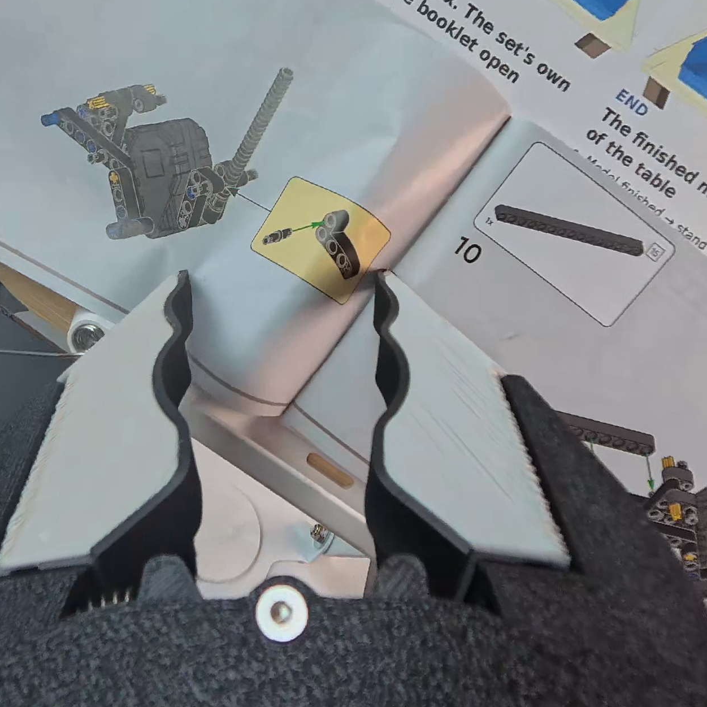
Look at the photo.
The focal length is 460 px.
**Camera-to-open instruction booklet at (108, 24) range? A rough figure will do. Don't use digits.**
twelve centimetres

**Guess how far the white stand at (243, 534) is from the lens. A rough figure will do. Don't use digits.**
thirty centimetres

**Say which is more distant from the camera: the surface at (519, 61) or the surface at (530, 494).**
the surface at (519, 61)

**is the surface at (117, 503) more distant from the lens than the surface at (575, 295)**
nope

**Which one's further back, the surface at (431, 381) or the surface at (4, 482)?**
the surface at (431, 381)

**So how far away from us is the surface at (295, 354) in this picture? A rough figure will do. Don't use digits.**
fifteen centimetres

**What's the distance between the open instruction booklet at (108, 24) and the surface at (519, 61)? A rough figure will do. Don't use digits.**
thirteen centimetres

